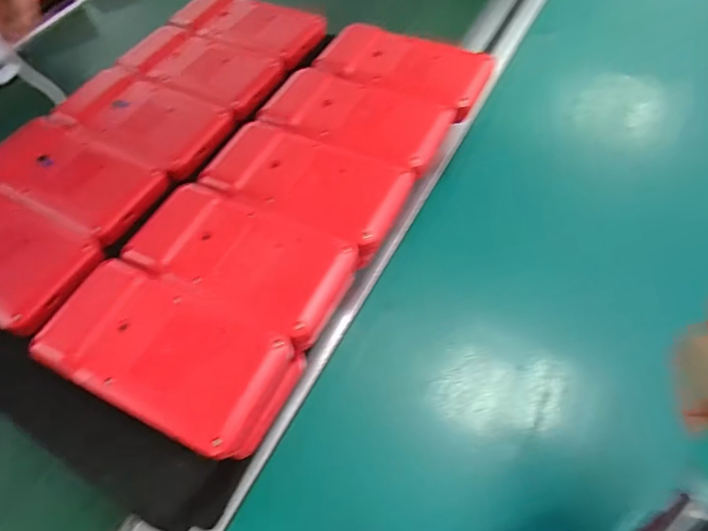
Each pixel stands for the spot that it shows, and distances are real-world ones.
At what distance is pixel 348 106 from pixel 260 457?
0.223 metres

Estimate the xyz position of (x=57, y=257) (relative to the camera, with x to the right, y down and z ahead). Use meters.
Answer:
(-0.168, -0.004, 0.268)

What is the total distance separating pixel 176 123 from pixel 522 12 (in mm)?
354

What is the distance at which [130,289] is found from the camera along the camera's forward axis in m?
0.250

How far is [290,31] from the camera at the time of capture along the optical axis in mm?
383

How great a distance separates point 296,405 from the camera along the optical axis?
0.874 ft

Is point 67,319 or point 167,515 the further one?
point 67,319

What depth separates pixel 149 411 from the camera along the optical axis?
0.703 ft

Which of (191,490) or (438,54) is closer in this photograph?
(191,490)

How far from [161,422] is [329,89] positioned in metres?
0.234

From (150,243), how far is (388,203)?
0.445ft

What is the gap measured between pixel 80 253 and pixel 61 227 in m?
0.025

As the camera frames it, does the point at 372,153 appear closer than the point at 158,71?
Yes

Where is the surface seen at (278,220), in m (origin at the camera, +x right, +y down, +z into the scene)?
(-0.043, -0.025, 0.268)

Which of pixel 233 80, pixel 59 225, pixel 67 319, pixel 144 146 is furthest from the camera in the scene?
pixel 233 80

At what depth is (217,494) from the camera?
229 mm

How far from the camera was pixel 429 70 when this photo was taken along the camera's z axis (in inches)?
13.19

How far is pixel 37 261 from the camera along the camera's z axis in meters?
0.267

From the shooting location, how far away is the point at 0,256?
0.269 meters

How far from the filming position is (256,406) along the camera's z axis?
21.9cm

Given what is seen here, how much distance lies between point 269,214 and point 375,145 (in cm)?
8.1

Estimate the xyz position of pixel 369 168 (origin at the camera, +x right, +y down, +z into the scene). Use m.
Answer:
(0.009, -0.059, 0.286)

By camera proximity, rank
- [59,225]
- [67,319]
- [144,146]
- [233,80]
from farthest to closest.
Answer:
[233,80], [144,146], [59,225], [67,319]
